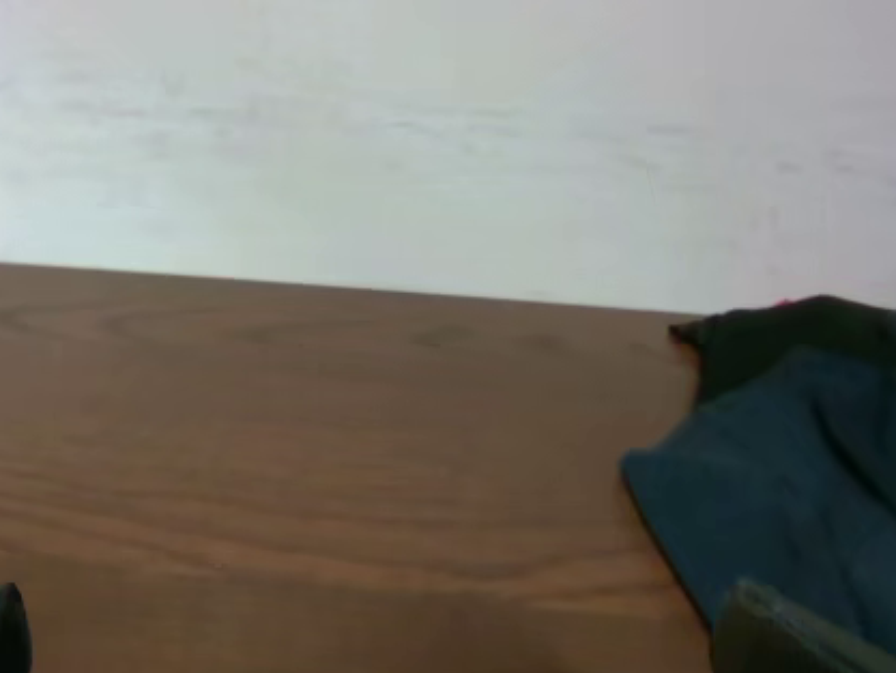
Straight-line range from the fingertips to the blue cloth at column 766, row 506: 13 inches.
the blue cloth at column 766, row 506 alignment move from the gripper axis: 8 inches right / 5 inches down.
